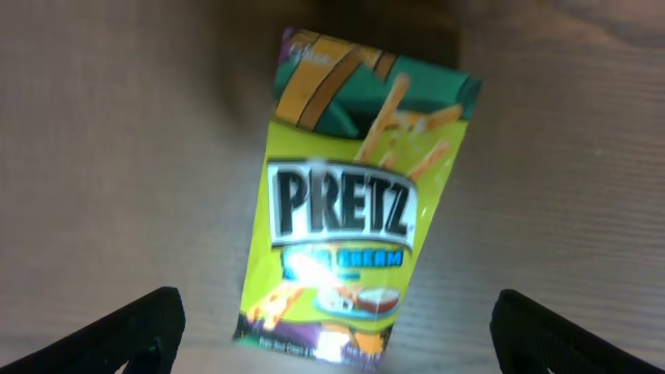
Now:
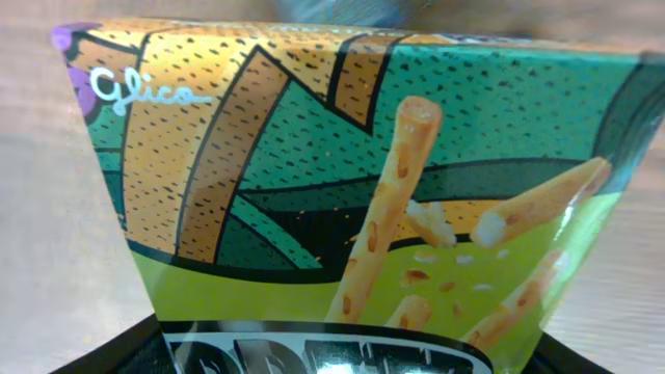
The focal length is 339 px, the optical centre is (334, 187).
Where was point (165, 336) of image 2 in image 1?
on the gripper
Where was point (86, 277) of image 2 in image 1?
[103, 184]
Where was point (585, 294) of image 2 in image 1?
out of view
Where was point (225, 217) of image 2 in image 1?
moved
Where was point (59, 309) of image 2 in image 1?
[61, 229]
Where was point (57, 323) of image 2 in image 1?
[56, 250]
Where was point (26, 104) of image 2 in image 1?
out of view
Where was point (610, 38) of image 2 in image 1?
out of view
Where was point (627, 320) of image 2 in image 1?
out of view
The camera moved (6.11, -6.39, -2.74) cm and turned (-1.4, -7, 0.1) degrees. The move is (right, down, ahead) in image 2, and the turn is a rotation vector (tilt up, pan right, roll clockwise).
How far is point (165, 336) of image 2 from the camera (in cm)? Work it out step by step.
Same point in image 1: it moves with the camera, so can't triangulate
Depth by eye ≈ 6.5 cm
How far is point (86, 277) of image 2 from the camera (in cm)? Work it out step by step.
Same point in image 1: (103, 184)
Lens distortion: small
With the camera's turn undone = (103, 184) rotated by (1.4, 7, -0.1) degrees = (159, 177)
Parallax in y = 177 − 277 = -100 px
Pixels from centre = 177 − 187 = -10 px
Depth = (focal length × move down − pixels from centre × move ahead) ÷ parallax = (339 × (-6.39) − (-10) × (-2.74)) ÷ (-100) = (-2166.21 − 27.4) ÷ (-100) = -2193.61 ÷ (-100) = 21.9 cm
